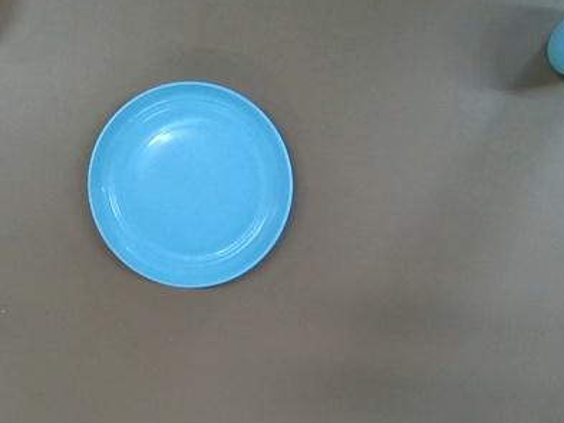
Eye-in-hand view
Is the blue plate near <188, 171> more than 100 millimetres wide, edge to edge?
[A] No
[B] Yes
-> B
